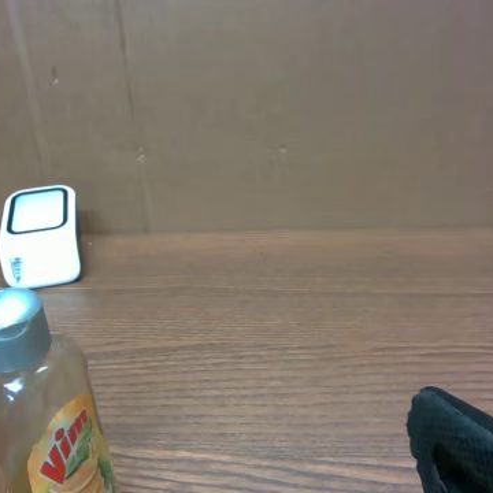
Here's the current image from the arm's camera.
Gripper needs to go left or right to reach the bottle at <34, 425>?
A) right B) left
B
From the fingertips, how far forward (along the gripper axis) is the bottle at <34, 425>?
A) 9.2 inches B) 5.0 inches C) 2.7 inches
C
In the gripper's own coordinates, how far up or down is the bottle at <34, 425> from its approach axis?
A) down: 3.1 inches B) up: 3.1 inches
A
